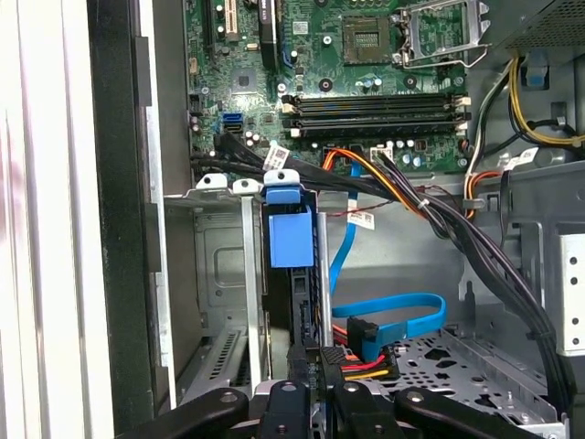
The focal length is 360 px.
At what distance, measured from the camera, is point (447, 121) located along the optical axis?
1.034ft

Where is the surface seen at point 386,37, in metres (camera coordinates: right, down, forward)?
(0.085, -0.167, 0.322)

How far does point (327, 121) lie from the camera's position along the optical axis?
0.32 meters

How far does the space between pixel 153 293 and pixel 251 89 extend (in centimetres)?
21.8

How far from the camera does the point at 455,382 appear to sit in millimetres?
247

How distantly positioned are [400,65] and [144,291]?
11.33 inches

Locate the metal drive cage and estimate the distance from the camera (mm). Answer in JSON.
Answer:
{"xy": [220, 266], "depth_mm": 336}

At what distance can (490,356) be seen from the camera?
290 millimetres

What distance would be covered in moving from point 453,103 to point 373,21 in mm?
103

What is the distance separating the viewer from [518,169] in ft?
0.84

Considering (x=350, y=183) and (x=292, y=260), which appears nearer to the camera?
(x=292, y=260)

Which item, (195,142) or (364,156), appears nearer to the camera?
(364,156)

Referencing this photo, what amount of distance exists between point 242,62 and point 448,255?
26.2 cm

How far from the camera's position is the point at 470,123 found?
1.090 ft

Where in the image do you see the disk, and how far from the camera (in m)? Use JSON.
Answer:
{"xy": [294, 273], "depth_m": 0.188}

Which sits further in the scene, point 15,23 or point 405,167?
point 405,167

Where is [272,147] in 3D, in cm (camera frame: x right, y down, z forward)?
(-1.2, -5.2, 24.7)

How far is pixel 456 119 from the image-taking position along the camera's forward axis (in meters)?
0.31

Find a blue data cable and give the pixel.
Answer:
[403, 310]

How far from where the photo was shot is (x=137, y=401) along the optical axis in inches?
6.52
